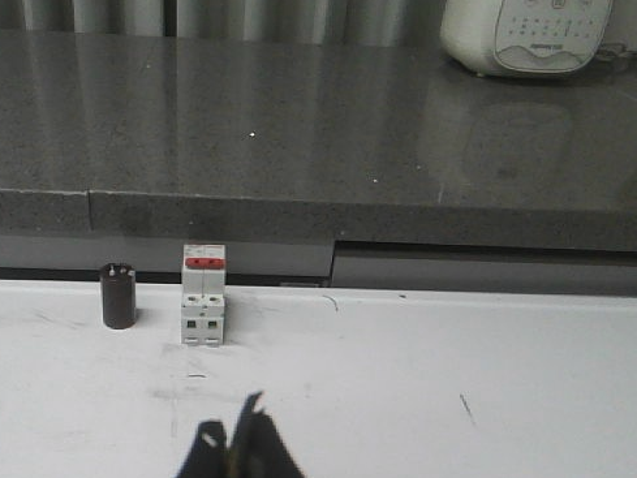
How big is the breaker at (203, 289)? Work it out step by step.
Actual size ≈ 8.3 cm
Edge pixels: (203, 245), (203, 344)
Apparent size = 344 - 245 = 99 px
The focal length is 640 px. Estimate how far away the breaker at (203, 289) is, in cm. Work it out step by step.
Distance = focal length · actual size / apparent size = 640 · 8.3 / 99 = 53.7 cm
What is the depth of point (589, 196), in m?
0.59
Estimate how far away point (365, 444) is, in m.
0.45
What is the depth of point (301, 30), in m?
1.13
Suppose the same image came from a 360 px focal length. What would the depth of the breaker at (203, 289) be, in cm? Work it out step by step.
Distance = focal length · actual size / apparent size = 360 · 8.3 / 99 = 30.2 cm
